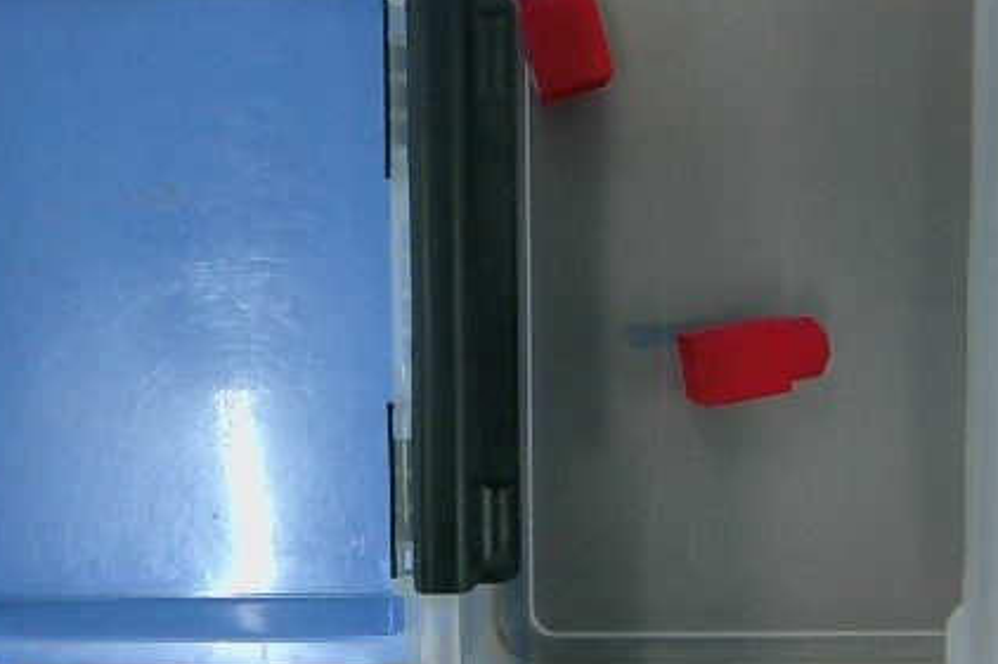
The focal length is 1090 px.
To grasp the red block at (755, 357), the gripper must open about 33 mm.
